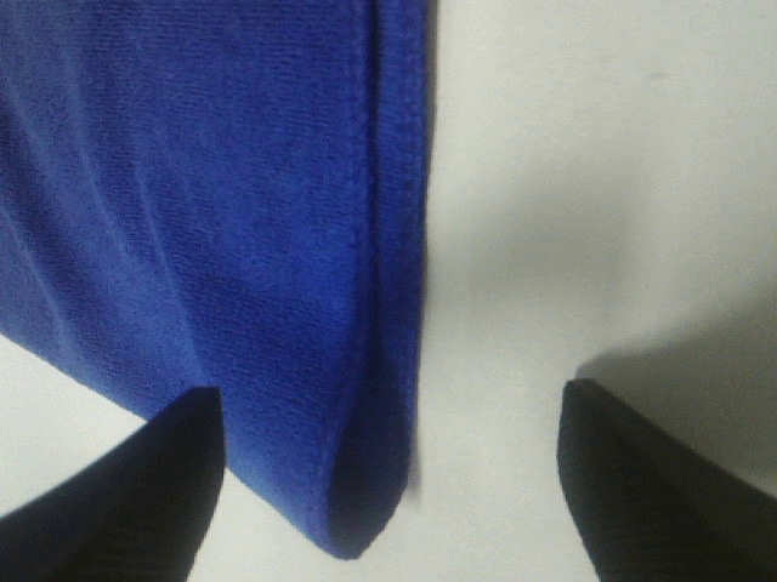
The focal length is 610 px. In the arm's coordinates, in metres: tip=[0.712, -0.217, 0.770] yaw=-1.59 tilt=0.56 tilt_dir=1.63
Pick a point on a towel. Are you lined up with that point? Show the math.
Towel: at (214, 160)
Going straight down, the gripper lands at: (427, 388)
Offset right in the picture: about -0.058 m
Offset up in the picture: about 0.043 m
Picture right, in the arm's axes = (cos(yaw), sin(yaw)) = (cos(-1.59), sin(-1.59)) = (-0.019, -1.000)
Picture up, in the arm's axes = (-sin(yaw), cos(yaw)) = (1.000, -0.019)
Move = offset right * picture right + offset up * picture up = -0.058 * (-0.019, -1.000) + 0.043 * (1.000, -0.019) = (0.044, 0.057) m
Goal = tip + move = (0.712, -0.217) + (0.044, 0.057) = (0.756, -0.160) m
Length of the move = sqrt(0.044^2 + 0.057^2) = 0.072 m
Lined up (within 0.02 m)? 0.072 >= 0.02, so no
